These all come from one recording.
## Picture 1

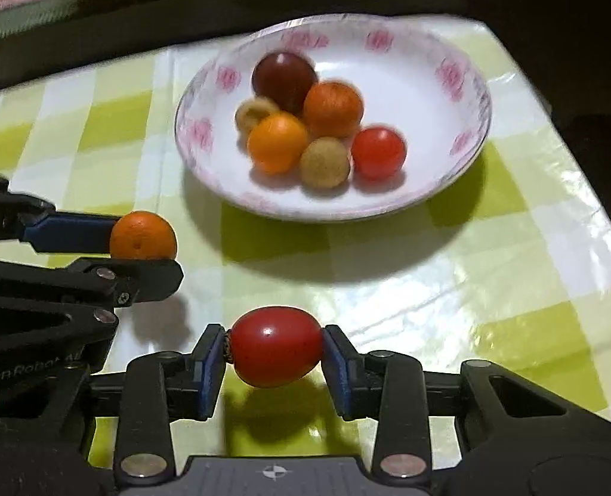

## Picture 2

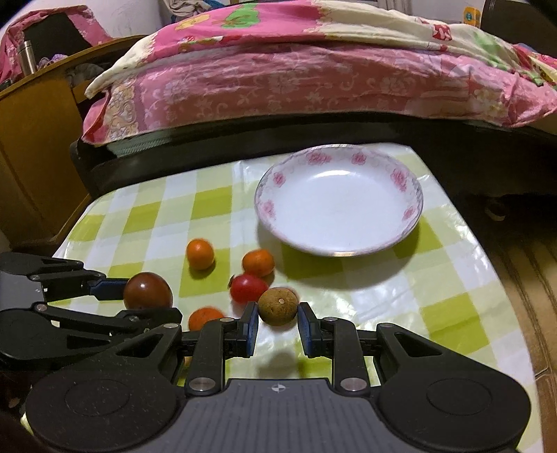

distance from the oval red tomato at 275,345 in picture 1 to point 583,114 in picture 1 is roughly 460 mm
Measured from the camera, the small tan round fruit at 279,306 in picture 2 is 136 mm away.
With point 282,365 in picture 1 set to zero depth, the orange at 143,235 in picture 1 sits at 43 mm.
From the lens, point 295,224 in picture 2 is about 281 mm away.
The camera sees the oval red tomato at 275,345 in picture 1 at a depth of 135 mm.
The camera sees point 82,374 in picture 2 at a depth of 47 mm.
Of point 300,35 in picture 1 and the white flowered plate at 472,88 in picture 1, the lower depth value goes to the white flowered plate at 472,88 in picture 1.
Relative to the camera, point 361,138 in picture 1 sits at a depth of 226 mm.
